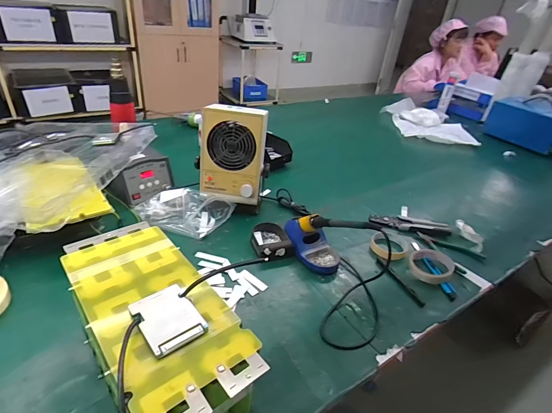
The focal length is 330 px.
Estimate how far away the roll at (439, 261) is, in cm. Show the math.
Endpoints: (408, 266), (455, 266)
Actual size ≈ 10.3 cm
Size in the image = 455 − 408 = 47 px
Depth = focal length × actual size ÷ size in the image = 330 × 10.3 ÷ 47 = 72.3 cm
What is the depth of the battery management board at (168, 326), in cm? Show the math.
Endpoints: (153, 293), (184, 345)
Actual size ≈ 6.9 cm
Size in the image = √((184 − 153)² + (345 − 293)²) = 61 px
Depth = focal length × actual size ÷ size in the image = 330 × 6.9 ÷ 61 = 37.3 cm
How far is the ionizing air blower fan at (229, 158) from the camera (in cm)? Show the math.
Endpoints: (237, 105), (229, 202)
Actual size ≈ 23.4 cm
Size in the image = √((237 − 229)² + (202 − 105)²) = 97 px
Depth = focal length × actual size ÷ size in the image = 330 × 23.4 ÷ 97 = 79.6 cm
